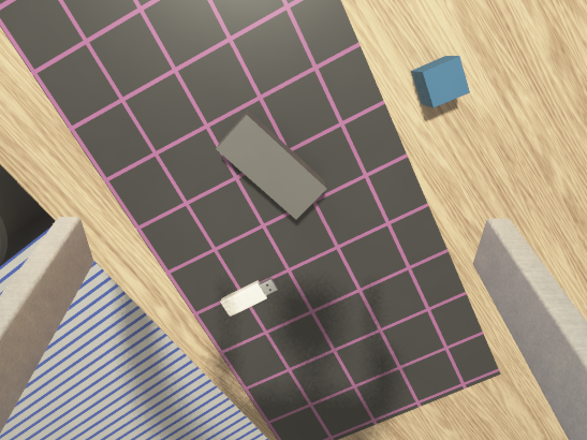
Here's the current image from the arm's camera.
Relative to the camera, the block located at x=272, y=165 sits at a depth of 328 mm.
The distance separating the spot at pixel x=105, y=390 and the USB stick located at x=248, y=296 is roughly 1022 mm.
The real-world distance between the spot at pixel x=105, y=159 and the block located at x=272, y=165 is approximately 138 mm.
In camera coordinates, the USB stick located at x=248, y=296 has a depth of 390 mm.
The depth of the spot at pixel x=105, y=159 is 348 mm.
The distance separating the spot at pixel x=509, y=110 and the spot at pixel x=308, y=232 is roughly 188 mm.
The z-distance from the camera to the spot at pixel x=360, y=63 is 333 mm.
